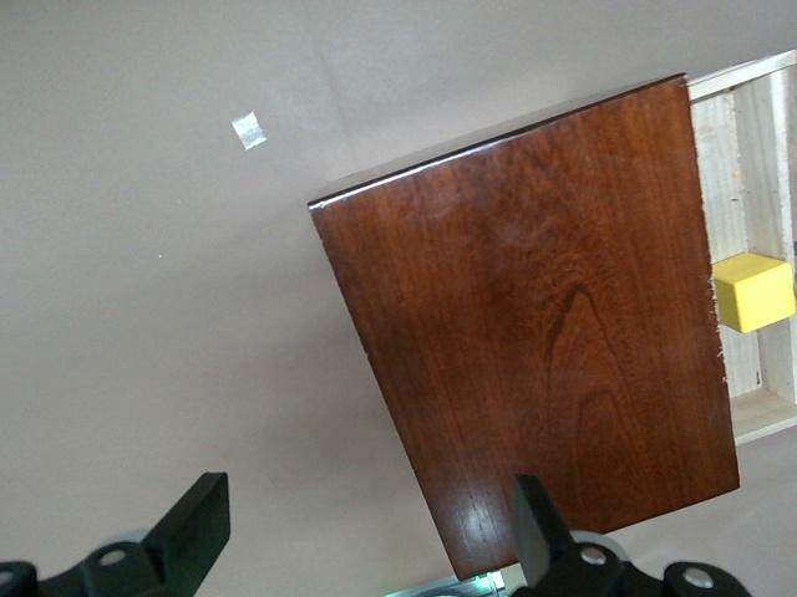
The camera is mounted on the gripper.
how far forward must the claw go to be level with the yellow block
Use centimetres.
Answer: ~23.5 cm
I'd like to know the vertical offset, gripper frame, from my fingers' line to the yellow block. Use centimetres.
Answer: up: 5.9 cm
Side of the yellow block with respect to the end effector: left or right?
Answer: right
